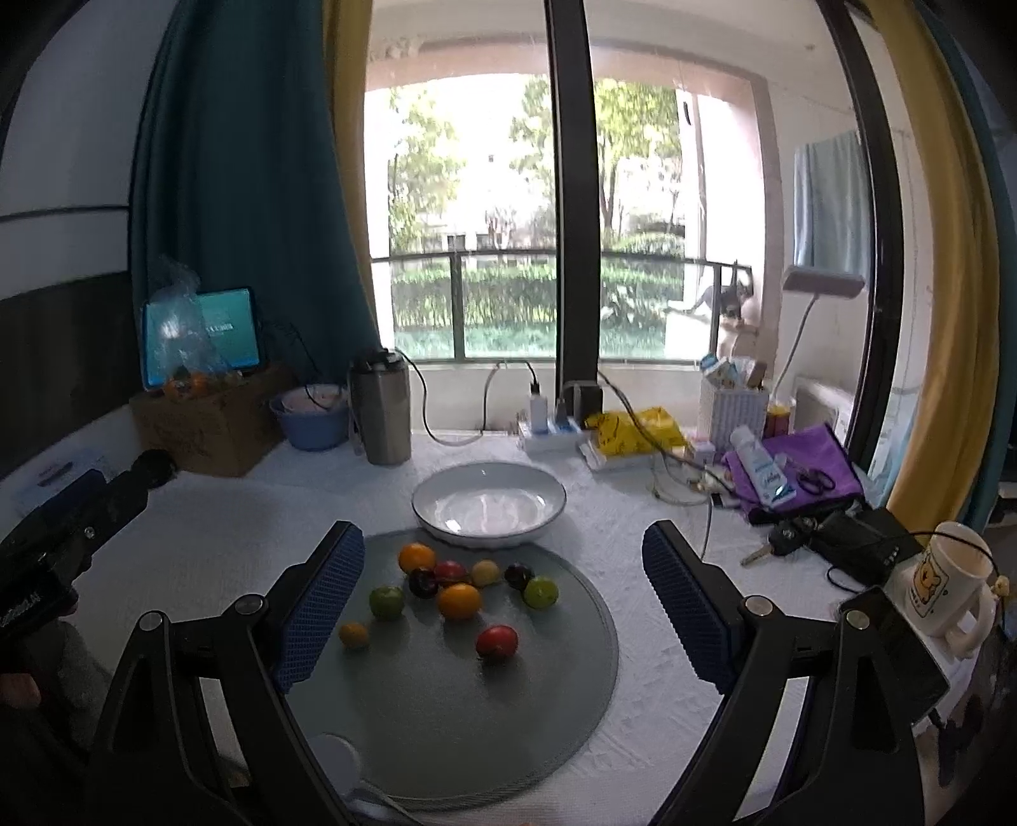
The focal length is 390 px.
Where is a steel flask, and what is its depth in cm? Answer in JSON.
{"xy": [381, 410], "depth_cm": 55.5}
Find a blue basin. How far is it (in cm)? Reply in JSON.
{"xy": [311, 420], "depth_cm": 57.3}
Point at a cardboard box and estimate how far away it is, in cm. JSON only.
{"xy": [203, 420], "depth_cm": 47.0}
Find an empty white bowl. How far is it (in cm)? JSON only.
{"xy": [487, 504], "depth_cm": 47.2}
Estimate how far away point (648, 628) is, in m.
0.281
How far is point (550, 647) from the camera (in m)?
0.273
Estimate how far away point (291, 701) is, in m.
0.206
